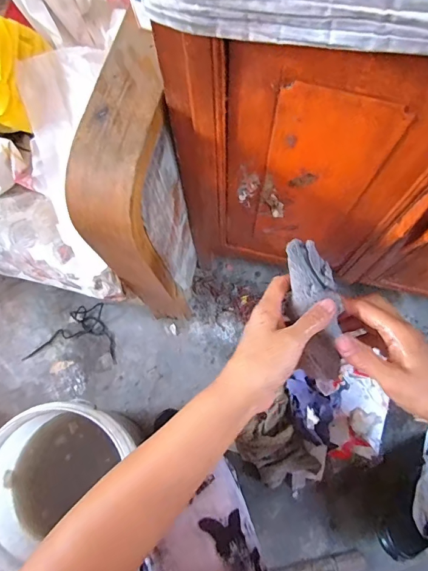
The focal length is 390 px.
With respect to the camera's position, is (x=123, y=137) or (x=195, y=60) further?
(x=123, y=137)

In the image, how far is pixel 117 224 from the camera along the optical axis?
435mm

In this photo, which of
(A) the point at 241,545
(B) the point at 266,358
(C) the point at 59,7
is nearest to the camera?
(B) the point at 266,358

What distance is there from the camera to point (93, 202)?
0.43 meters

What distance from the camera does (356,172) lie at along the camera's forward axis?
43.8 centimetres

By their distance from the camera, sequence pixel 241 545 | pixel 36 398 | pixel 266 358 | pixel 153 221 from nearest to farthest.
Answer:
pixel 266 358, pixel 241 545, pixel 153 221, pixel 36 398

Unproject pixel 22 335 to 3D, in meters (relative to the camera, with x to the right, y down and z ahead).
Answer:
(-0.443, 0.115, 0.921)

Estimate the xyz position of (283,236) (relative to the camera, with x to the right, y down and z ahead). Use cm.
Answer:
(11.2, -8.0, 63.3)

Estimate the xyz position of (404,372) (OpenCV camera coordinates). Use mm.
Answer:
(171, 78, 348)

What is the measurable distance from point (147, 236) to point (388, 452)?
67.8 cm

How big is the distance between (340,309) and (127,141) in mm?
279

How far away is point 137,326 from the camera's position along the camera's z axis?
91.3cm

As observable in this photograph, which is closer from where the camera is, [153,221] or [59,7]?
[153,221]

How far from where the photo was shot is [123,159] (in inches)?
16.13

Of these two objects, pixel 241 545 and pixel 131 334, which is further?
pixel 131 334

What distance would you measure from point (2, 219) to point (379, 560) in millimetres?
929

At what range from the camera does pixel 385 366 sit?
351mm

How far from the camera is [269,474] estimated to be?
31.46 inches

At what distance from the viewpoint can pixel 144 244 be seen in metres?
0.48

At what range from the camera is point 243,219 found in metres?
0.63

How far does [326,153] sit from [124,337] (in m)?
0.64

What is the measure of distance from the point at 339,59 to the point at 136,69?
230 mm

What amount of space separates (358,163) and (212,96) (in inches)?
6.73
